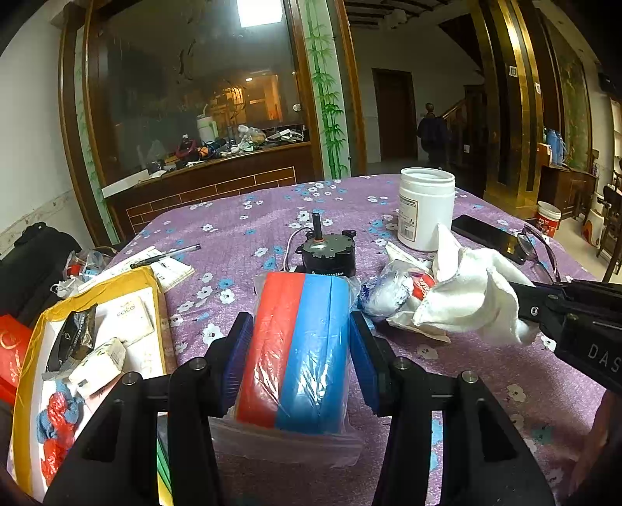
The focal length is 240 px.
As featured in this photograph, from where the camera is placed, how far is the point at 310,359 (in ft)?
0.32

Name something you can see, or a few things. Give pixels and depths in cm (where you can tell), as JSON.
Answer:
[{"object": "white jar", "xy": [426, 206], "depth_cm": 27.5}, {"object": "yellow box", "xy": [35, 350]}, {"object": "purple flowered tablecloth", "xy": [233, 225], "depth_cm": 47.0}, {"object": "small motor", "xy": [327, 253], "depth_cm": 24.0}]

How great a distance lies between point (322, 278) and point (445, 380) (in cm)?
7.7

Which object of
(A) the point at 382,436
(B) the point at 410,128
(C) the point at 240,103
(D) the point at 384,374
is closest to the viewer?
(D) the point at 384,374

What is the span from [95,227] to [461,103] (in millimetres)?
4223

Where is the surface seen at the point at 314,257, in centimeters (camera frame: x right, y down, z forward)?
(1.6, 0.3, 24.1)

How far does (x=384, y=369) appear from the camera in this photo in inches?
2.89

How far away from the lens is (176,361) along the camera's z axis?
193mm

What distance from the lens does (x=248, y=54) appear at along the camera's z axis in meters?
0.93

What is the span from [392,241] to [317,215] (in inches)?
6.36

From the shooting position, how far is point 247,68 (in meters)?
0.97

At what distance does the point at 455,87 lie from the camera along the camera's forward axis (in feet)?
10.71

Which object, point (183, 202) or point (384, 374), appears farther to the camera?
point (183, 202)

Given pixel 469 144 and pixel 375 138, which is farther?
pixel 375 138

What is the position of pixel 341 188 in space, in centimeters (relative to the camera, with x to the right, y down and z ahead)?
(11.0, -17.0, 59.5)

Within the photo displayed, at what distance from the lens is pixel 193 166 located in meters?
1.03

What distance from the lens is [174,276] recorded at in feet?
1.08

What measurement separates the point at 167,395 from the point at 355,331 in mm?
80
